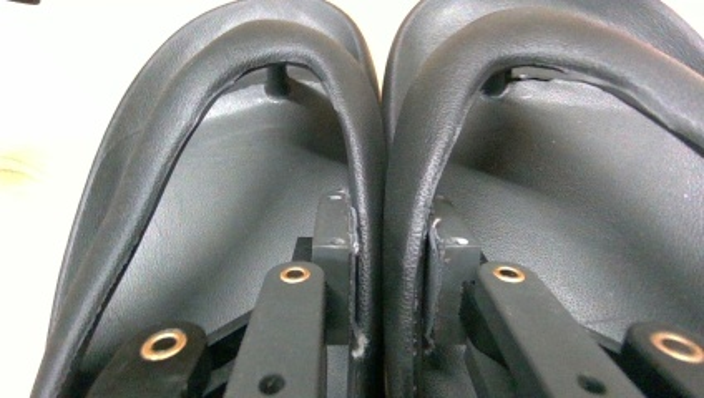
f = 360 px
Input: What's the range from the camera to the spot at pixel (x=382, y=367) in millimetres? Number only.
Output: 89
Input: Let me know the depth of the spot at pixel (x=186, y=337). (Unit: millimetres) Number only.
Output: 60
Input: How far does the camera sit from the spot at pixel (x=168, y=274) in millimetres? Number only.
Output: 158
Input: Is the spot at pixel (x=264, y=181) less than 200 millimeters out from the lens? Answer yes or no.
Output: yes
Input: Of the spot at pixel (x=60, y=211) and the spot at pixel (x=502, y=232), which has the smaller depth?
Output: spot at pixel (x=502, y=232)
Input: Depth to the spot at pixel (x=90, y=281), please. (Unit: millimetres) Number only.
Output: 118
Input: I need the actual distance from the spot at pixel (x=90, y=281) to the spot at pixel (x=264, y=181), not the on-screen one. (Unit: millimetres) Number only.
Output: 75
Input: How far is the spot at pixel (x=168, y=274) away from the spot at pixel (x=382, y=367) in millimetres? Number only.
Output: 112
